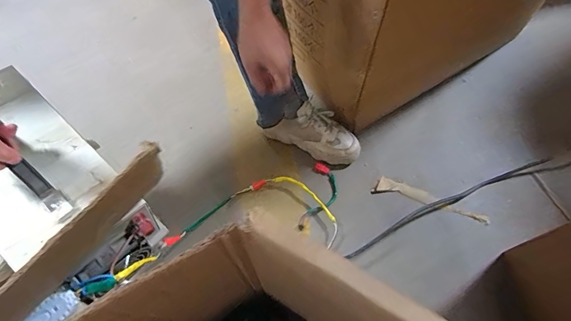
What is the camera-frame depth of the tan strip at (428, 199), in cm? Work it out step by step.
Edges: (373, 187), (489, 218)
Actual span across the line of sight ≈ 26.0 cm
Span in the image = √((489 − 373)² + (218 − 187)²) = 120 px
Focal length ≈ 340 px
Distance = focal length × actual span ÷ span in the image = 340 × 26.0 ÷ 120 = 73.7 cm
